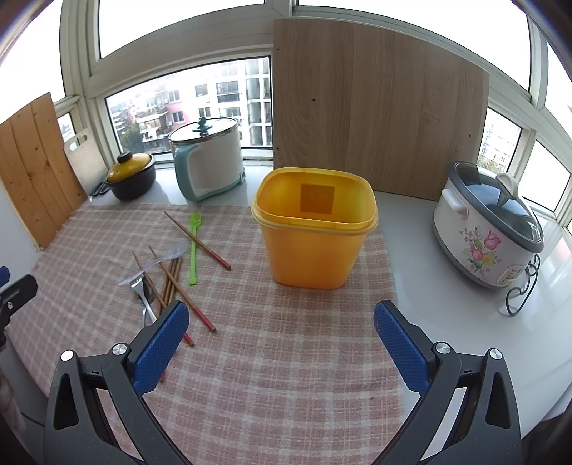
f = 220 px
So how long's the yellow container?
17.0cm
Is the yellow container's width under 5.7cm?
no
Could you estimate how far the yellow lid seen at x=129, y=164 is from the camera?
47.2cm
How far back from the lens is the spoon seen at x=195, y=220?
42.7cm
